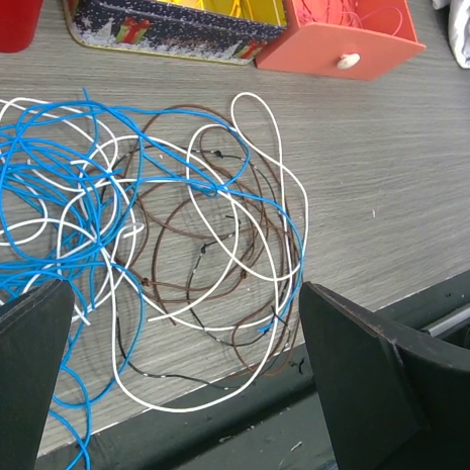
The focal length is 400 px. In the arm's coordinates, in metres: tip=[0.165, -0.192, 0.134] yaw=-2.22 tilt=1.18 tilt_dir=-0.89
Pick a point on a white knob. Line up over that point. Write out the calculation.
White knob: pixel (349, 60)
Going straight down, the gripper lands at: (92, 313)
Offset right in the image ≈ 0.225 m
Offset up in the image ≈ 0.246 m
Image right, in the arm's axes = (cos(yaw), sin(yaw)) = (cos(-2.22), sin(-2.22)) = (-0.605, -0.797)
Image up, in the arm's axes = (-sin(yaw), cos(yaw)) = (0.797, -0.605)
Move = offset right × image right + offset up × image up = 0.225 × (-0.605, -0.797) + 0.246 × (0.797, -0.605) = (0.060, -0.328) m
Target = tip + move = (0.165, -0.192) + (0.060, -0.328) = (0.225, -0.520) m
Length of the move = √(0.060² + (-0.328)²) = 0.333 m
Lined up before the move (within 0.02 m)? 0.333 ≥ 0.02, so no
